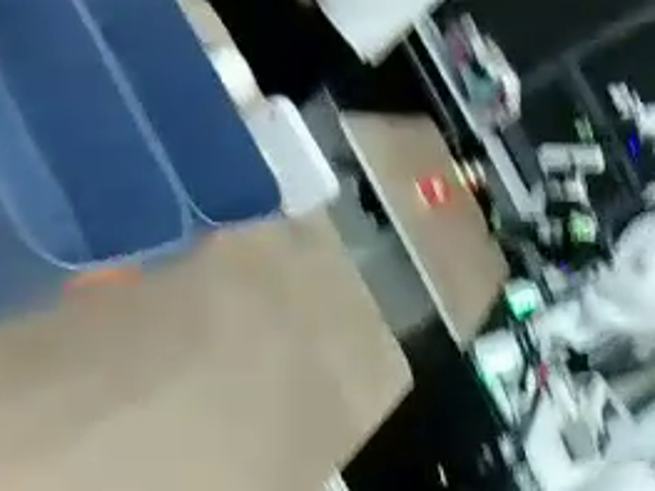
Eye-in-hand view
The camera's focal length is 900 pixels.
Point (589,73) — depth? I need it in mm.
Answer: 4150 millimeters
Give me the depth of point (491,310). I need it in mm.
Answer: 2418 millimeters
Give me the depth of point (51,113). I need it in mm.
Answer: 657 millimeters
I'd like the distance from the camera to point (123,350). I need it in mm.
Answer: 646 millimeters
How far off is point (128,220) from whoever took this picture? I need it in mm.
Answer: 646 millimeters
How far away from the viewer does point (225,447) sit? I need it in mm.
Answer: 699 millimeters
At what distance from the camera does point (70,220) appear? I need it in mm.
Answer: 659 millimeters
